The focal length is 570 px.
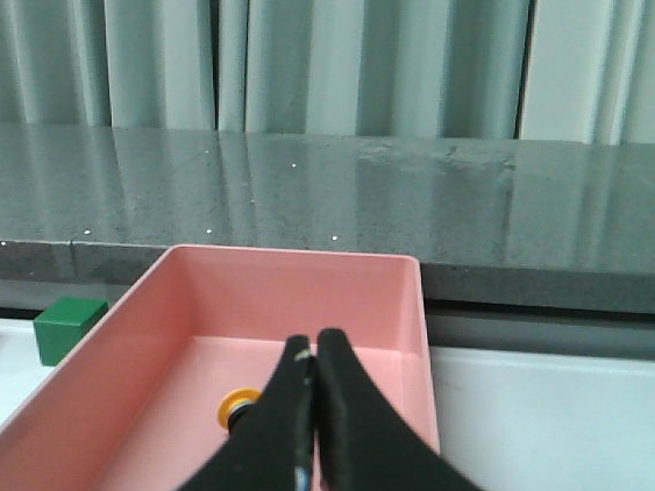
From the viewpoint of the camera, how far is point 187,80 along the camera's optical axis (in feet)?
3.804

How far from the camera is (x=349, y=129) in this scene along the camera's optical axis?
45.96 inches

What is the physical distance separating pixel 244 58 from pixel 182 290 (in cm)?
71.4

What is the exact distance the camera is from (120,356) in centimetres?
44.4

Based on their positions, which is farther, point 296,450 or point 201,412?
point 201,412

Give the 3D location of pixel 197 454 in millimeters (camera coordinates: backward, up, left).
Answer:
(-438, -157, 98)

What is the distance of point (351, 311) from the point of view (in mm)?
564

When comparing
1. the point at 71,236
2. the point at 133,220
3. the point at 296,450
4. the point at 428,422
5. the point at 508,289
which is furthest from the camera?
the point at 133,220

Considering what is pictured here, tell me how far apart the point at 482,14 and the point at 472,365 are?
79.4cm

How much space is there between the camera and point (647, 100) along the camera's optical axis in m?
1.085

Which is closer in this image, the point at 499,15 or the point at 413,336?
the point at 413,336

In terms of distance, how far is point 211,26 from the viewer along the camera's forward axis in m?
1.137

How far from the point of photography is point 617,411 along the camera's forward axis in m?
0.505

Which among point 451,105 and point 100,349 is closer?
point 100,349

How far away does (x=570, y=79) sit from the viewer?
1.092 meters

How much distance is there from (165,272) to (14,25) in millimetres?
922

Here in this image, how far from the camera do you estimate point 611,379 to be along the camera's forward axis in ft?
1.796

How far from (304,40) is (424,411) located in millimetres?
941

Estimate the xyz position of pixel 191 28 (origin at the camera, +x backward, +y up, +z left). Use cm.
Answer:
(-111.5, 43.0, 27.0)

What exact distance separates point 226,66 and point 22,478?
0.952 meters

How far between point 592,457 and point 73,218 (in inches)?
22.15

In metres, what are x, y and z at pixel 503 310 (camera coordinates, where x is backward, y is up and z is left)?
(-0.577, -0.063, -0.173)

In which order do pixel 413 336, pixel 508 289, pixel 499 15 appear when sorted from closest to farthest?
pixel 413 336 < pixel 508 289 < pixel 499 15
